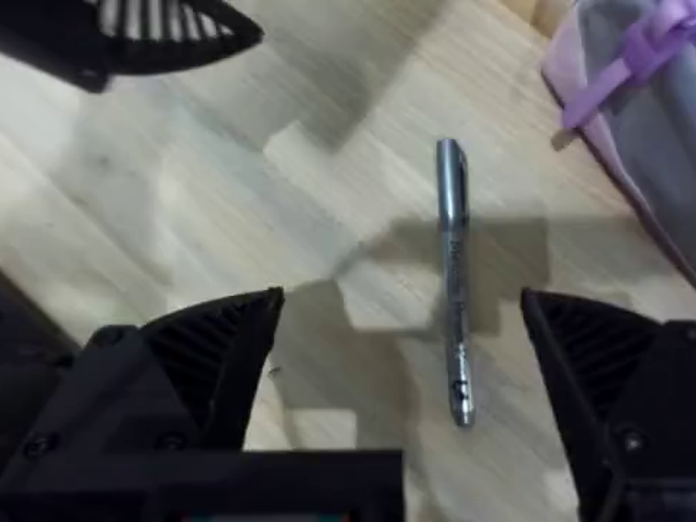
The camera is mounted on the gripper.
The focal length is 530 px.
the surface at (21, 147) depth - 32 cm
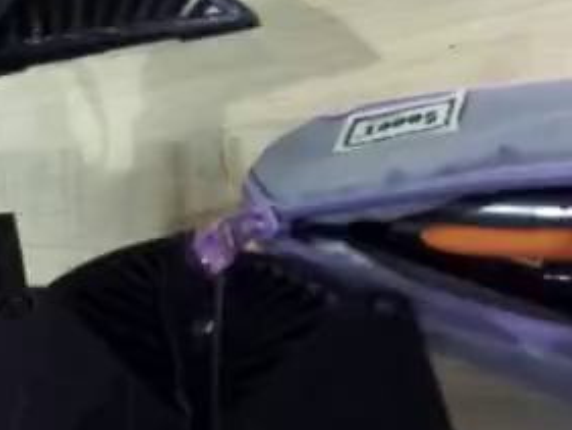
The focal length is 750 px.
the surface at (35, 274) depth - 39 cm
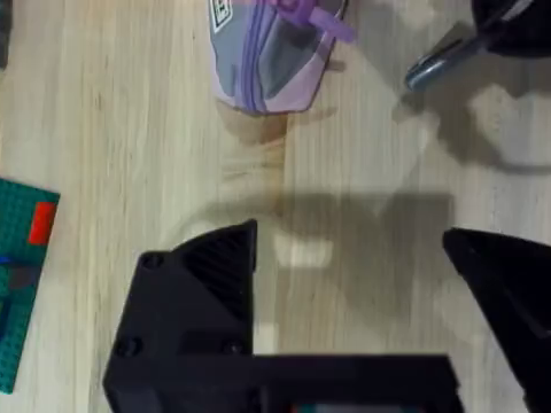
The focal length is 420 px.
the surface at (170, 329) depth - 13 cm
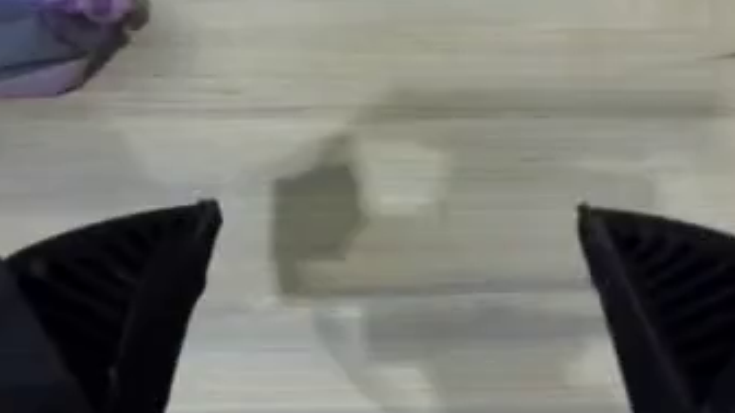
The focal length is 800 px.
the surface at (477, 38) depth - 41 cm
